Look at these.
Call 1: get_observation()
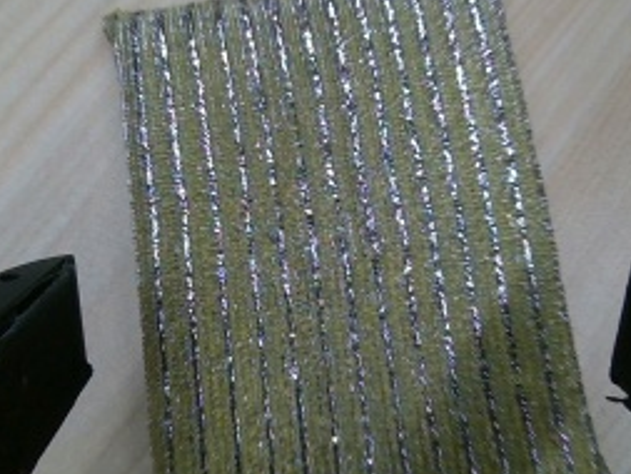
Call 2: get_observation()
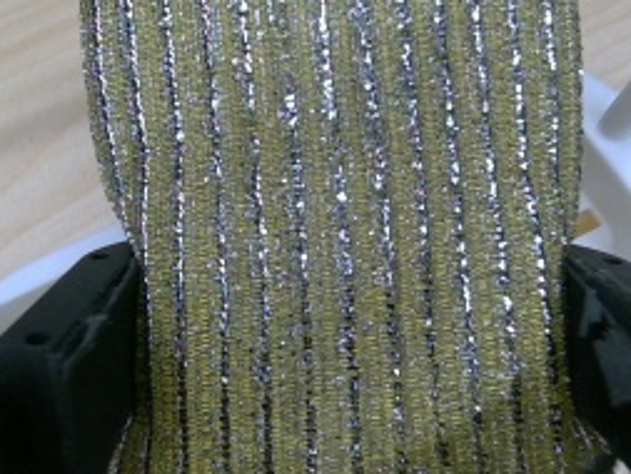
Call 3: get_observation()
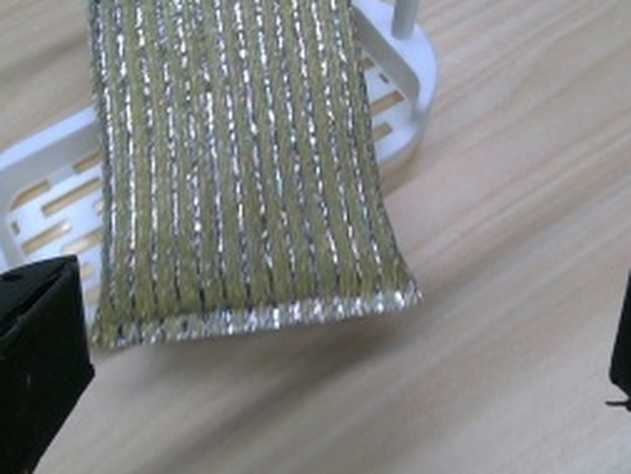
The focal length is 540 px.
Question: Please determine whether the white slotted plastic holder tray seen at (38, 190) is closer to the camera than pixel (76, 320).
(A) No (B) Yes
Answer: A

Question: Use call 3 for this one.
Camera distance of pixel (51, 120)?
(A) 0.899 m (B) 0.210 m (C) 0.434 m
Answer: B

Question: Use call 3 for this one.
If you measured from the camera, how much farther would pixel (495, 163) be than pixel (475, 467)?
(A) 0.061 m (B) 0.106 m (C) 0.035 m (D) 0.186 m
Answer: C

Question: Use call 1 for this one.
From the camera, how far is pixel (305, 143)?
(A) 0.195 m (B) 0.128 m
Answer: B

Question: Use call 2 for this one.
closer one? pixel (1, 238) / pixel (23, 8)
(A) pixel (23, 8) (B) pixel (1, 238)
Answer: B

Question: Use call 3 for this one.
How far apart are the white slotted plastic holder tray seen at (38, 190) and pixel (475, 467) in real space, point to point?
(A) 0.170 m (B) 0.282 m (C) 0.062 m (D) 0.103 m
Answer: A

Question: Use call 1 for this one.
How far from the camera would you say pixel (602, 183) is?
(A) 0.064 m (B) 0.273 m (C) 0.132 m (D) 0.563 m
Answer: C

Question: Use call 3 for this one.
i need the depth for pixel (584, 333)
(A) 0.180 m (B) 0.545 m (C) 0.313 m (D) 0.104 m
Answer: A

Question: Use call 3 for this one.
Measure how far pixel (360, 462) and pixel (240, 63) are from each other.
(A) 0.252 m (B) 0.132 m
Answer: B

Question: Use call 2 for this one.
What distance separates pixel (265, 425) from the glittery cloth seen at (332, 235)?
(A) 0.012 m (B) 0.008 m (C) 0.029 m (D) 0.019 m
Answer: C

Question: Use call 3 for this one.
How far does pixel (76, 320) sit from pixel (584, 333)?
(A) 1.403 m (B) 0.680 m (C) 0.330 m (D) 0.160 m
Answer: D

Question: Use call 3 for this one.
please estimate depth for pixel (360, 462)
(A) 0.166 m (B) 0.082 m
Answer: A

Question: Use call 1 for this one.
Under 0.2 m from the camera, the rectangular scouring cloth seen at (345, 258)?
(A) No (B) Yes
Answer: B

